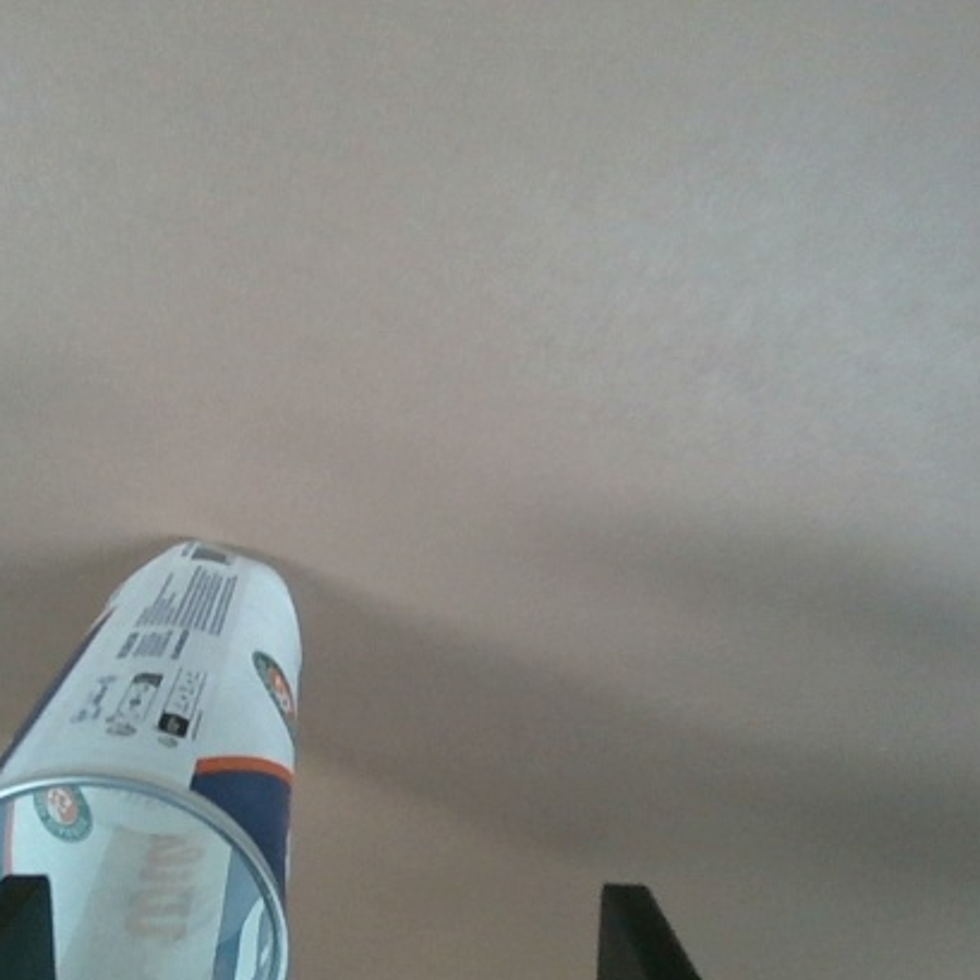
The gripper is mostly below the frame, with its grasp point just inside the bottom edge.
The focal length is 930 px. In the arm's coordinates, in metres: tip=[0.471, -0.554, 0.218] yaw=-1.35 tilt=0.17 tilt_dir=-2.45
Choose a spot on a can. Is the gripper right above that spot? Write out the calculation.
Can: at (142, 789)
Spot straight below the gripper: (318, 609)
Gap right in the image ≈ -0.038 m
Gap up in the image ≈ 0.012 m, after correcting for the viewing angle (in raw pixels, the point is below the landing spot)
Image right, in the arm's axes = (cos(yaw), sin(yaw)) = (cos(-1.35), sin(-1.35)) = (0.219, -0.976)
Image up, in the arm's axes = (-sin(yaw), cos(yaw)) = (0.976, 0.219)
Move = gap right × image right + gap up × image up = -0.038 × (0.219, -0.976) + 0.012 × (0.976, 0.219) = (0.003, 0.040) m
Goal = tip + move = (0.471, -0.554) + (0.003, 0.040) = (0.474, -0.514) m
Distance to move = √(0.003² + 0.040²) = 0.040 m
Lined up (within 0.02 m)? 0.040 ≥ 0.02, so no
